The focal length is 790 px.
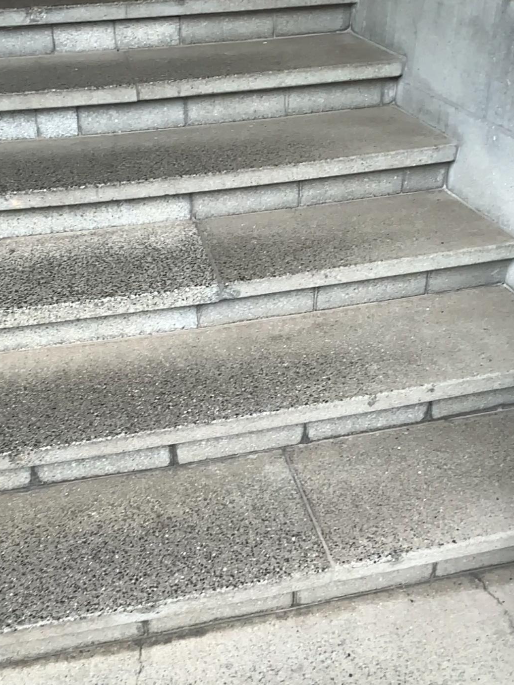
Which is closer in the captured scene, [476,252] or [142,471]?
[142,471]

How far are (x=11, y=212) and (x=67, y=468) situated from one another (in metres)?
0.73

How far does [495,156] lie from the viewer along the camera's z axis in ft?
6.65

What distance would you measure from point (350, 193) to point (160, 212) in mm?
535

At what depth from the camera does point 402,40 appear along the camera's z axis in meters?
2.35

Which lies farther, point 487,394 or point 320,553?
point 487,394

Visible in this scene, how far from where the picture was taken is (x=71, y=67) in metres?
2.31

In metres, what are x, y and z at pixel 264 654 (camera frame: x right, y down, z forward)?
(0.01, 0.60, 1.51)

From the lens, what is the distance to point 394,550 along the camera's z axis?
1569 millimetres

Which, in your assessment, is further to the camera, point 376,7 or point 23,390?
point 376,7

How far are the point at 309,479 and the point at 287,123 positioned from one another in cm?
111

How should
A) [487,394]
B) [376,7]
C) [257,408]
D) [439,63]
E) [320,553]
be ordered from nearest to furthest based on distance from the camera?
[320,553], [257,408], [487,394], [439,63], [376,7]

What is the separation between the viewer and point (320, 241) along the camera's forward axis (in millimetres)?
2051

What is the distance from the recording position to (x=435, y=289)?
82.7 inches

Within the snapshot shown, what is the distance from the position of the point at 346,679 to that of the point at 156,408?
2.17 feet

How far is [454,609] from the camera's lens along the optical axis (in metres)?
1.61

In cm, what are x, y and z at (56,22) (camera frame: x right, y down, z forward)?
(-61, -97, 238)

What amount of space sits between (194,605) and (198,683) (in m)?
0.14

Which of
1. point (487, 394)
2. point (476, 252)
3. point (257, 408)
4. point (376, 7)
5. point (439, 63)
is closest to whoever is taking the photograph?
point (257, 408)

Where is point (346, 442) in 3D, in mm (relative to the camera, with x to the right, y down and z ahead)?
(206, 231, 1826)

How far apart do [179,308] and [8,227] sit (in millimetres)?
502

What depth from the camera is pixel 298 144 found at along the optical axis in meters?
2.23

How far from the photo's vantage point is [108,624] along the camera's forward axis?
1.45 meters
